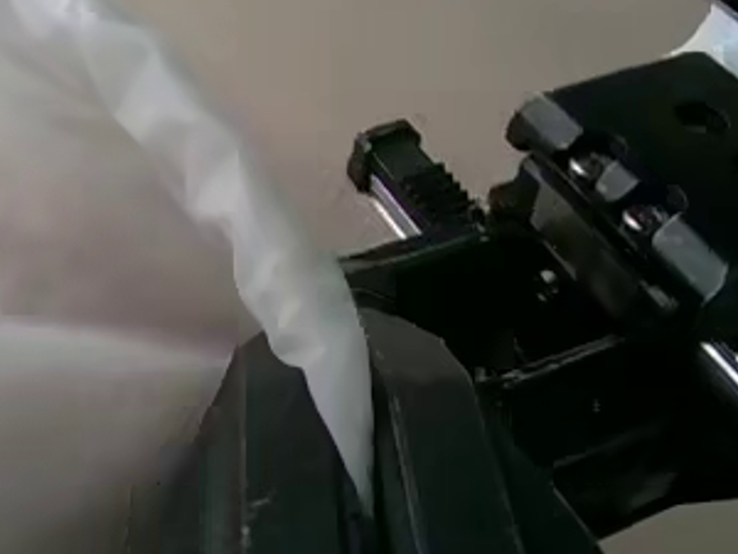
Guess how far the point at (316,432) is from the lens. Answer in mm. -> 71
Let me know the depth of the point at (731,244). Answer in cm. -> 10.8
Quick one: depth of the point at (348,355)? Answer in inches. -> 3.3
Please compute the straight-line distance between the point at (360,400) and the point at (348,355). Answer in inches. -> 0.2
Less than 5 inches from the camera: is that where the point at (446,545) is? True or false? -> True
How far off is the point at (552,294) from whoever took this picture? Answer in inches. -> 5.1
